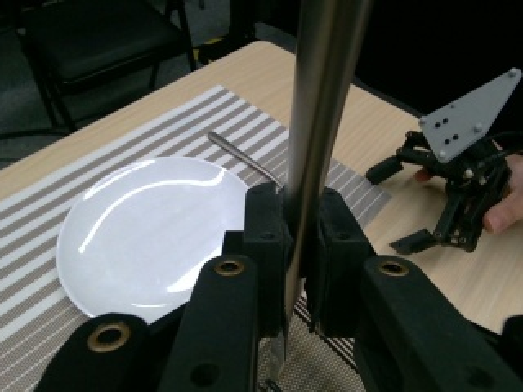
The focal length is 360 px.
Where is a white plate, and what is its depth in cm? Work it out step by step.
Position in the image: (147, 224)
Edges: (85, 311), (200, 160)
Size in pixels = √((200 − 85)² + (311 − 160)²) = 190 px
Physical size ≈ 19.1 cm
Distance = focal length × physical size ÷ size in pixels = 360 × 19.1 ÷ 190 = 36.2 cm
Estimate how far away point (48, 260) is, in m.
0.342
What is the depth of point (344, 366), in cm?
29.4
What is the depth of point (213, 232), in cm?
36.3
